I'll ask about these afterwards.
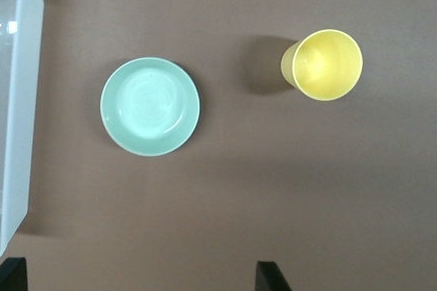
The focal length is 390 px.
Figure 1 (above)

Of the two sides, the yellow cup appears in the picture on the right.
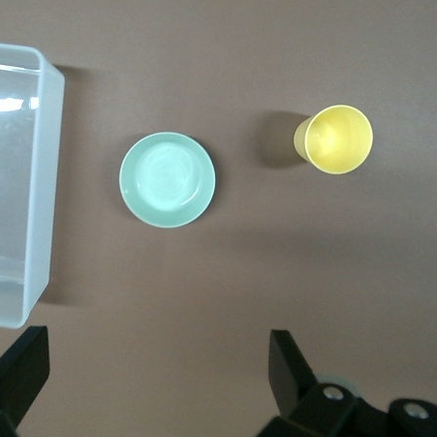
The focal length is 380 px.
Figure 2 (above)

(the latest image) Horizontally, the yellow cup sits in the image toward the right.
